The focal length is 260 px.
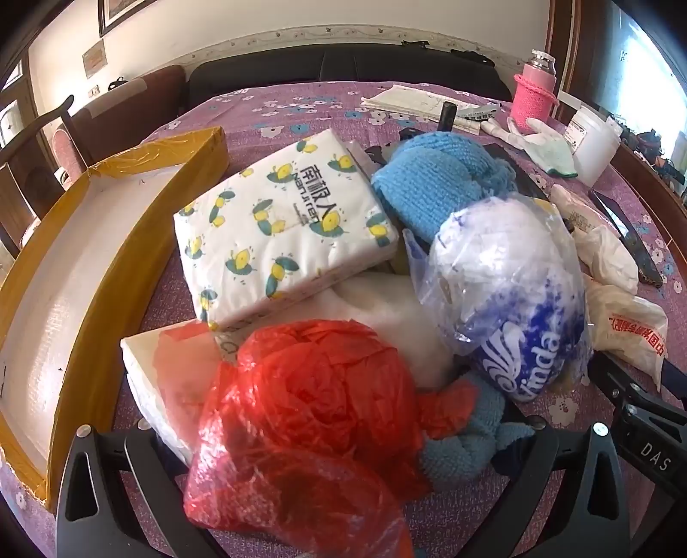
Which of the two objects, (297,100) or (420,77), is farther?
(420,77)

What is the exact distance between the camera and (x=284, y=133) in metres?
0.252

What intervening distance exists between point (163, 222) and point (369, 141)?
0.215m

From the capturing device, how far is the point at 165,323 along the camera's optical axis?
0.125m

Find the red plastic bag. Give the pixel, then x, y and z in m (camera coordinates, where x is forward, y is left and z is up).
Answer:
[300,412], at (0.053, 0.009, -0.027)

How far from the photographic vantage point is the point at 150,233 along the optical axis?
12.8 cm

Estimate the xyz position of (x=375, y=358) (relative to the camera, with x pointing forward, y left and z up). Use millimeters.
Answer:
(65, -8, -18)

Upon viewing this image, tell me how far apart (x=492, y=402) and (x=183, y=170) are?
218 millimetres

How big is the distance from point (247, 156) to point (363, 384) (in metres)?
0.253

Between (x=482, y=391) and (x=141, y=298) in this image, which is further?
(x=141, y=298)

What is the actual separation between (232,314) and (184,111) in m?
1.757

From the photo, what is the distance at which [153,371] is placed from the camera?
69 millimetres

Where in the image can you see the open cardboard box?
[107,240]

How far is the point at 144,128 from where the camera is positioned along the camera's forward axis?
3.033 ft

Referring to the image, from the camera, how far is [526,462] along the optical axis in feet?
0.165

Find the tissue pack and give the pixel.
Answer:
[283, 223]

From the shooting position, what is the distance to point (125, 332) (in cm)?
11.2

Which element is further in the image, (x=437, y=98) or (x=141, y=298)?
(x=437, y=98)

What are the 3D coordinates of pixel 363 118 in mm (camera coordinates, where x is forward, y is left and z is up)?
(303, -28, 230)

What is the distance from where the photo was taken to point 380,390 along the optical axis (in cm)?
6.1
